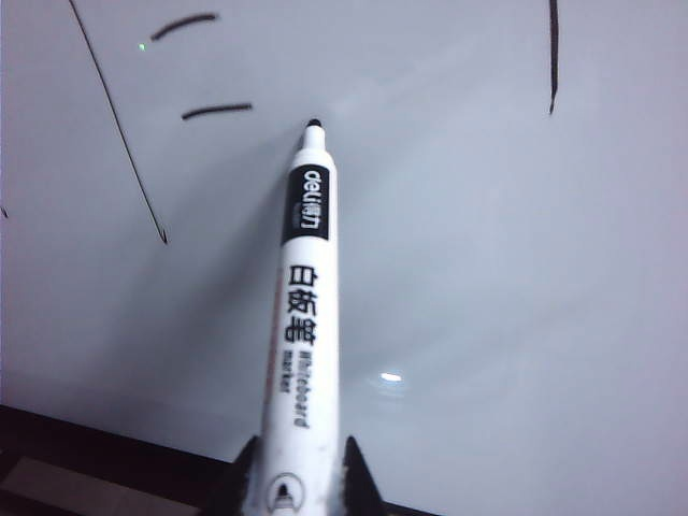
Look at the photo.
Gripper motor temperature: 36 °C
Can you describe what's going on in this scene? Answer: A white Deli whiteboard marker with a black tip is held at the bottom of the view, pointing up over a smooth, pale surface. Several dark strokes are drawn on that surface, and a dark edge runs along the lower part of the picture.
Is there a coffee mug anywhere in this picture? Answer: No, there is no coffee mug in view.
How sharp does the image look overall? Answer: Somewhat soft and grainy
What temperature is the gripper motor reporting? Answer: 36 °C
From the camera's point of view, is the surface at (256, 51) or the surface at (141, 447) farther away? Answer: the surface at (141, 447)
Given the surface at (116, 392) and the surface at (272, 221), return the one closer to the camera. Answer: the surface at (272, 221)
Which has the larger depth value, the marker pen @ (304, 313) or the surface at (396, 262)? Answer: the surface at (396, 262)
